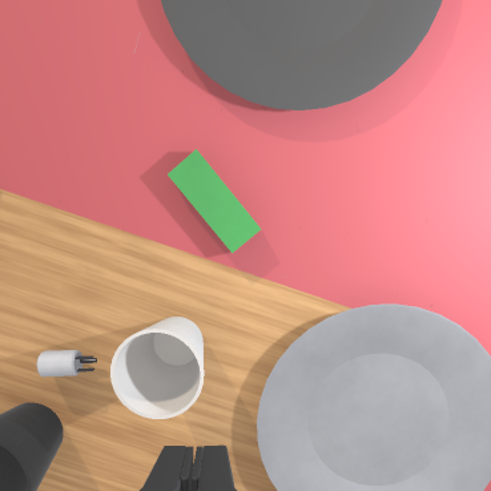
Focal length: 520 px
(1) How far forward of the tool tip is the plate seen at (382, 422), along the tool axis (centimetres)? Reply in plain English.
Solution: The gripper's remaining advance to be level with the plate seen at (382, 422) is 37.8 cm.
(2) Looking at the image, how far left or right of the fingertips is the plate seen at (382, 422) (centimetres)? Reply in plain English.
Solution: For the fingers to line up with the plate seen at (382, 422), the hand should shift 15.9 cm to the right.
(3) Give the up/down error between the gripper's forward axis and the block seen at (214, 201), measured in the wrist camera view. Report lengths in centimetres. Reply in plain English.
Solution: The up/down offset of the block seen at (214, 201) from the tool axis, in the gripper's frame, is 7.0 cm up.
